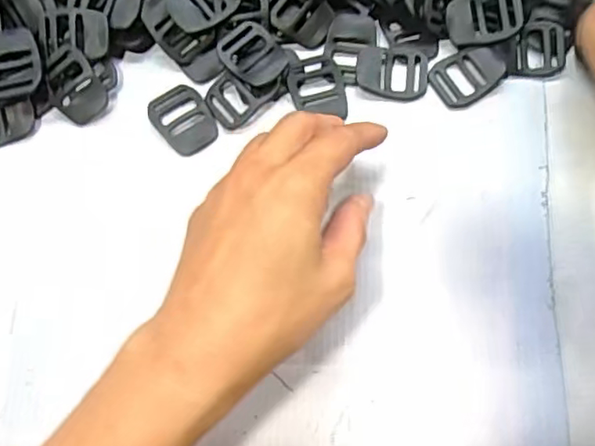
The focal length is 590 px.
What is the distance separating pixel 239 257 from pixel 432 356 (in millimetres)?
121

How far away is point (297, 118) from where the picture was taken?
0.260m

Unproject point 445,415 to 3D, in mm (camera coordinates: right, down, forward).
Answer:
(68, 89, 272)

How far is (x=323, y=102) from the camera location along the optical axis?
1.026 feet

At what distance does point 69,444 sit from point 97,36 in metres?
0.208

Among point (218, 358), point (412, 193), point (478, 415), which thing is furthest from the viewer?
point (412, 193)

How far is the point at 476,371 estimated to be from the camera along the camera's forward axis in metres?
0.277

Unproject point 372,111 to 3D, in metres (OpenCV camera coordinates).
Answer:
(0.040, -0.060, 0.315)

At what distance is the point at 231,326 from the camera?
203 mm

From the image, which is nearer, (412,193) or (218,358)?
(218,358)

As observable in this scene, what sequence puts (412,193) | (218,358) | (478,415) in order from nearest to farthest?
(218,358), (478,415), (412,193)

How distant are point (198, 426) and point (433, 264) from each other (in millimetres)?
144

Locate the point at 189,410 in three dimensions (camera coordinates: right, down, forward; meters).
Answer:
(-0.037, 0.064, 0.200)

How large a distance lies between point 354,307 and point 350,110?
10.6cm

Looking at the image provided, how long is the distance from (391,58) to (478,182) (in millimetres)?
84

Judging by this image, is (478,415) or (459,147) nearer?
(478,415)

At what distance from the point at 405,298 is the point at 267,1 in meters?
0.174

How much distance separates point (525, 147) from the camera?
30.8cm

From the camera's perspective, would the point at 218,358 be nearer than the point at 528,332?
Yes

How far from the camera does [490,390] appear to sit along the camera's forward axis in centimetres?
27.4

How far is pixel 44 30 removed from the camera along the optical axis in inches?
12.49

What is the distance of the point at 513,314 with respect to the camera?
0.284 metres

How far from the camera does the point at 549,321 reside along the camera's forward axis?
0.282 metres
